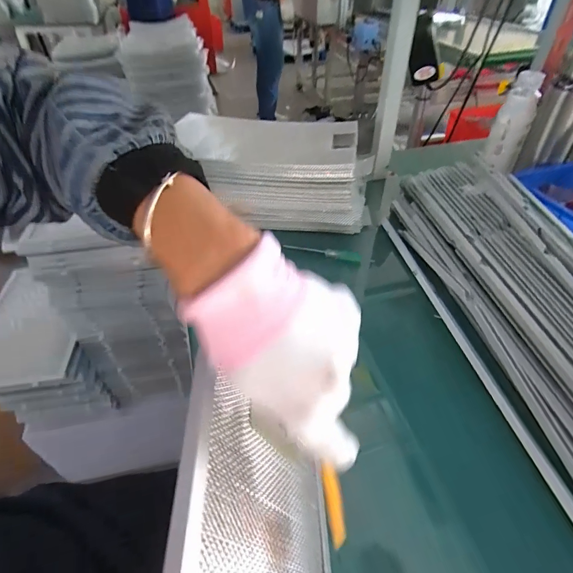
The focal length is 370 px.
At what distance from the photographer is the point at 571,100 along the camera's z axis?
631mm

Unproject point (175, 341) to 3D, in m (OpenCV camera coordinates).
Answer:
(-0.242, 0.119, 0.810)

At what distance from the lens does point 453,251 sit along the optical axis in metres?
0.57

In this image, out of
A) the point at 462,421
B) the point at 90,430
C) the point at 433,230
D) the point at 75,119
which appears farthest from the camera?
the point at 90,430

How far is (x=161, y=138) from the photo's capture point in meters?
0.23

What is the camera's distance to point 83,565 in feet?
1.22

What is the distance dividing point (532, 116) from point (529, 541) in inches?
30.85

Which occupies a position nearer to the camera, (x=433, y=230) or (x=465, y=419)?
(x=433, y=230)

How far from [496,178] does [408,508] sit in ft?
2.25

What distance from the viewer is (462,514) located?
751mm

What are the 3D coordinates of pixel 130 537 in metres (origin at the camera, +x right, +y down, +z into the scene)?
(-0.168, 0.269, 0.398)

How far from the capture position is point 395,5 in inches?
22.01

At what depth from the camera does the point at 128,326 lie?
758mm

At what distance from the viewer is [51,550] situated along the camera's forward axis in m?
0.37

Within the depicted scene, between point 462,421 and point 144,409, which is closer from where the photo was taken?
point 462,421

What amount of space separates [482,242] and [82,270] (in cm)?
64.5

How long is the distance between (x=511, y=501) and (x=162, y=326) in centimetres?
77.1

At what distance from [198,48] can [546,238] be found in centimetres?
173.4

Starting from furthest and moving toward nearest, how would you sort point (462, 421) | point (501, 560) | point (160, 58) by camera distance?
1. point (160, 58)
2. point (462, 421)
3. point (501, 560)

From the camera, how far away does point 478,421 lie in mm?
790

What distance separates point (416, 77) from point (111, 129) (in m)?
0.68

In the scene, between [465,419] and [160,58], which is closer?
[465,419]

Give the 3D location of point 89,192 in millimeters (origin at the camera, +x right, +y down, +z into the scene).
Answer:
(-117, -56, 221)
